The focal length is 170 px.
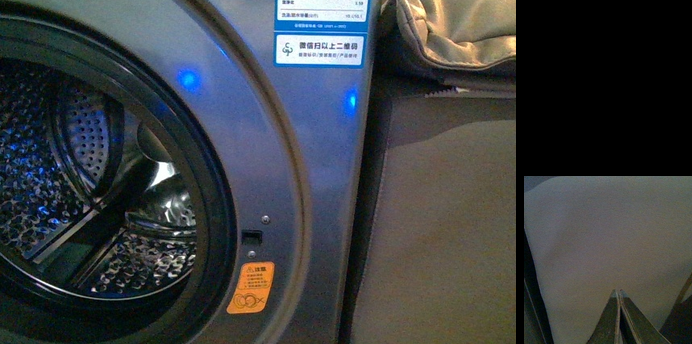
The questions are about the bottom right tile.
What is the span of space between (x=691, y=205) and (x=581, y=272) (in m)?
0.202

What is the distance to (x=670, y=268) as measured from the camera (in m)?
0.295

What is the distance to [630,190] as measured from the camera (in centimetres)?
23.0

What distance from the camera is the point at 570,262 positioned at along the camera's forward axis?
11.28 inches

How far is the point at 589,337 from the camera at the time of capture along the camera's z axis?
6.4 centimetres

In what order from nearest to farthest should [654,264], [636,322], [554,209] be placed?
[636,322]
[554,209]
[654,264]

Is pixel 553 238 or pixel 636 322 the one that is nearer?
pixel 636 322

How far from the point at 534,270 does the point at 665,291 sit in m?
0.257

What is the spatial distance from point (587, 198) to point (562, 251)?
98 mm

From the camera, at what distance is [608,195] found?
0.232 metres

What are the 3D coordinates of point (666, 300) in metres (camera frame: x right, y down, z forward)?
(0.113, 0.079, 0.333)

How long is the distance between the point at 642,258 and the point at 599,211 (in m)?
0.106

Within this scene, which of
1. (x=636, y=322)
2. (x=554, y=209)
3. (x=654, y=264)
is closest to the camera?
(x=636, y=322)

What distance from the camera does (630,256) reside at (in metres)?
0.281

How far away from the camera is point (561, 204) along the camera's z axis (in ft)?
0.779

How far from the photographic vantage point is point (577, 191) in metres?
0.229

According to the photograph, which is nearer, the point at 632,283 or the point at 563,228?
the point at 563,228

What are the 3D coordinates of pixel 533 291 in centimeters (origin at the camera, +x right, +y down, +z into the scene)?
(-15.3, 6.6, 34.2)

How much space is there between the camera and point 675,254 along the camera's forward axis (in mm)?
281

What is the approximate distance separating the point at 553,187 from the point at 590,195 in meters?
0.053

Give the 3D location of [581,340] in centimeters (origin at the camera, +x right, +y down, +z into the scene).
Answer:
(-1.0, 3.0, 6.3)

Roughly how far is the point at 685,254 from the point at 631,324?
24.3 centimetres
